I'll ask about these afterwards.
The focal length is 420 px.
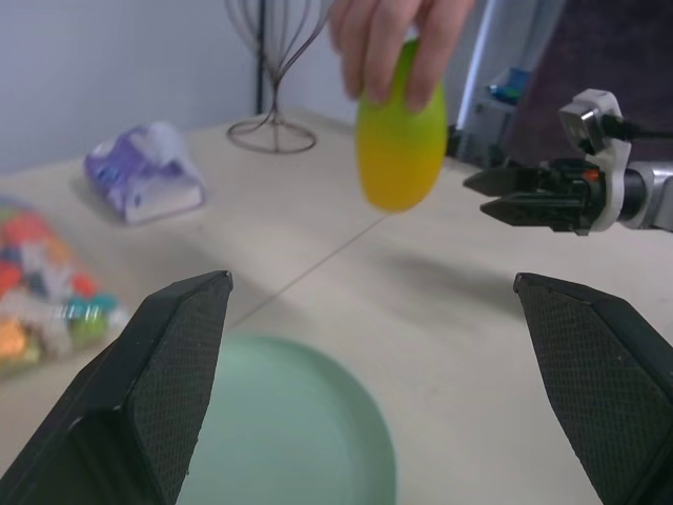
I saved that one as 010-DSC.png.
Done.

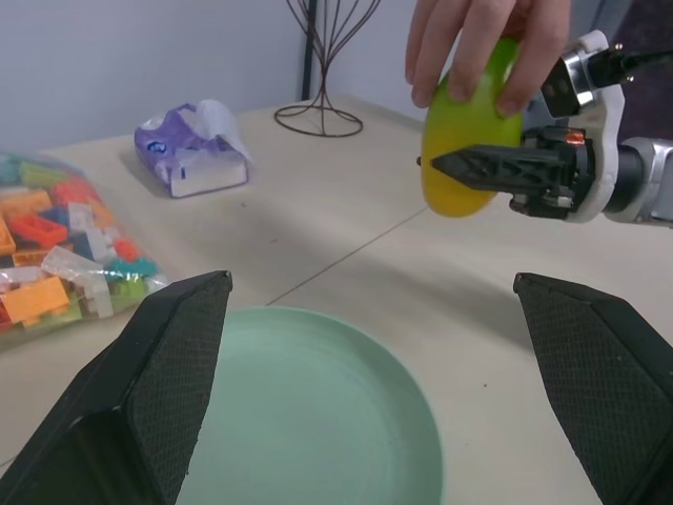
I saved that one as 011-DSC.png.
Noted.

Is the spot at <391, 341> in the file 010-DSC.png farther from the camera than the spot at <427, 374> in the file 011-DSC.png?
yes

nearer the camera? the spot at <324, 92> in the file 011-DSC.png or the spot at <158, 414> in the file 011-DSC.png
the spot at <158, 414> in the file 011-DSC.png

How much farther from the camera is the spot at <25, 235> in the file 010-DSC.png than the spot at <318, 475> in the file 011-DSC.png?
0.085 m

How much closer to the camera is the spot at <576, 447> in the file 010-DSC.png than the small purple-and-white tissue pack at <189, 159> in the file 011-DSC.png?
0.346 m

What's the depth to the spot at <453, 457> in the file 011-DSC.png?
~0.234 m

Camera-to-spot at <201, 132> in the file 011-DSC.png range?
~0.458 m

